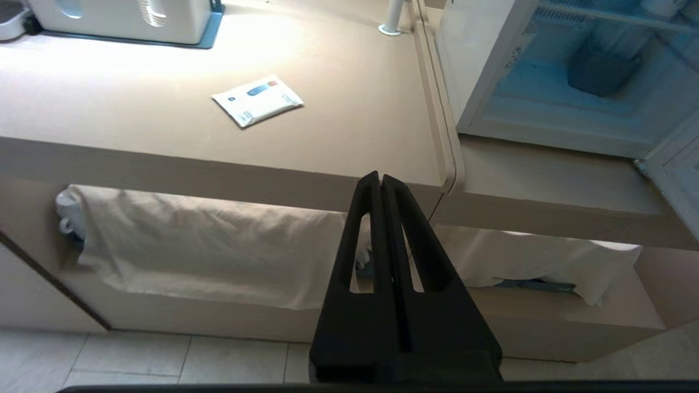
(1) Give me the range from the camera to the beige tabletop @ 163,108.
Solution: 0.569 meters.
(2) Say the depth of the point at 444,145.
Solution: 0.568 meters.
(3) Looking at this photo, what's the depth of the point at 205,315?
Solution: 1.009 meters.
(4) Find the distance between the point at 58,236 and the camera.
Solution: 0.843 meters.
(5) Checking: how far is the point at 461,155 from my camera right now?
Solution: 0.555 meters.
